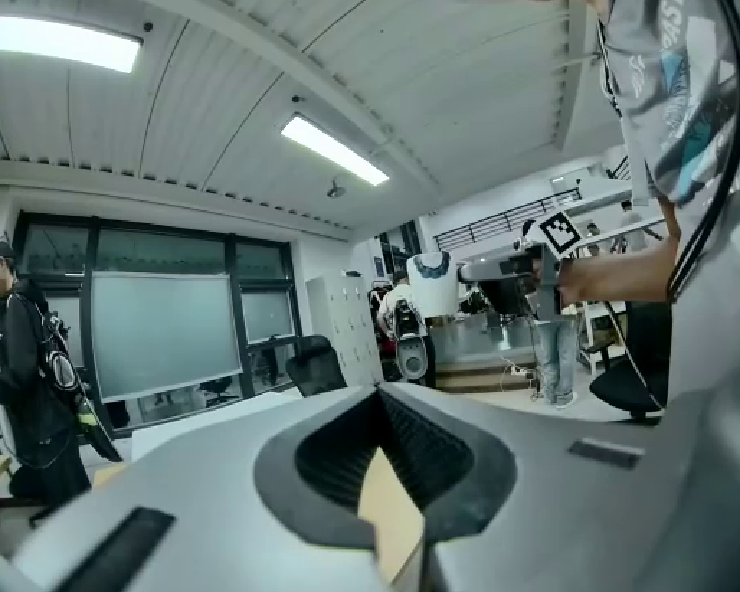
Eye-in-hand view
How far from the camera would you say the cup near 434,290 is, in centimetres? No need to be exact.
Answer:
Roughly 30 cm.
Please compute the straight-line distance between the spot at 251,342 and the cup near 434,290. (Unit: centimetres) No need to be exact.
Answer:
Roughly 299 cm.
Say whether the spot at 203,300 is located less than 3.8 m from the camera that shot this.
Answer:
Yes.
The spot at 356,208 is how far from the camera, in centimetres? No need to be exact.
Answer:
Roughly 339 cm.
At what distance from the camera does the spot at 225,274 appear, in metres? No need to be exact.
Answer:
Roughly 2.59 m.
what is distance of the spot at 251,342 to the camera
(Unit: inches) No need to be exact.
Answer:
Roughly 106 in.
